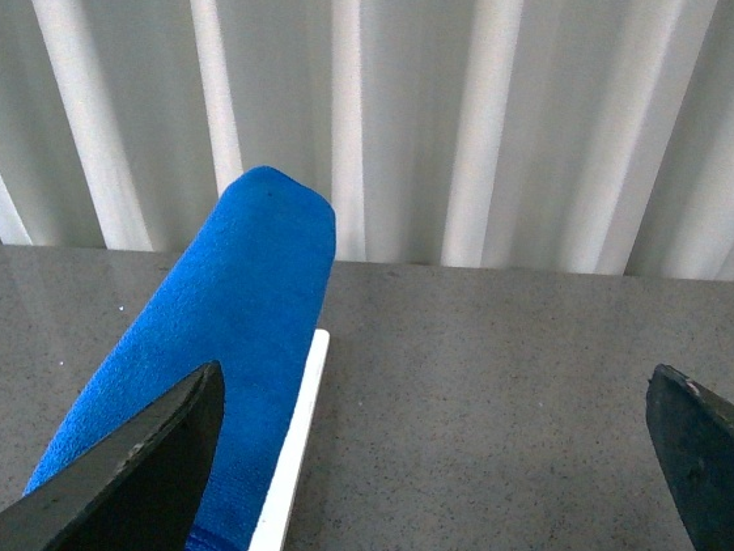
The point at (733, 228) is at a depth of 24 in.
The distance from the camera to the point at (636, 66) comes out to 21 in.
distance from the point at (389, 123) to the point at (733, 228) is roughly 17 in
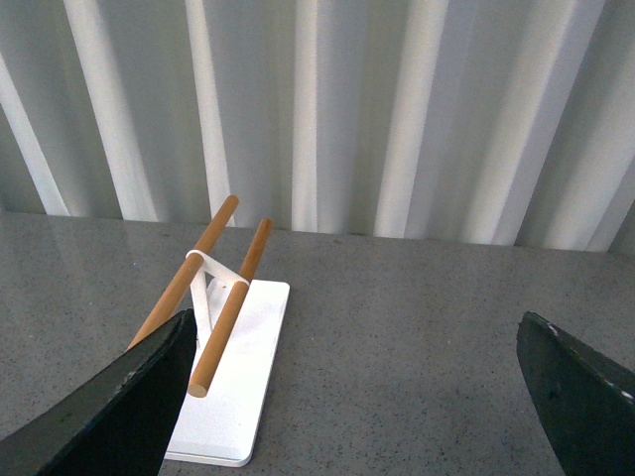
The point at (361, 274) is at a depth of 23 in.
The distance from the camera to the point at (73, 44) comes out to 22 in.
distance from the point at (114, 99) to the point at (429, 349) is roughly 22 in
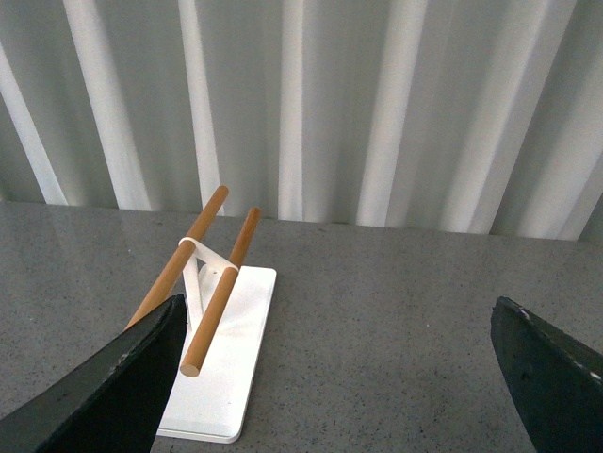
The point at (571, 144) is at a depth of 23 in.
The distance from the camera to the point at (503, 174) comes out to 24 in.
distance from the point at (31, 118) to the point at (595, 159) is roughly 35 in
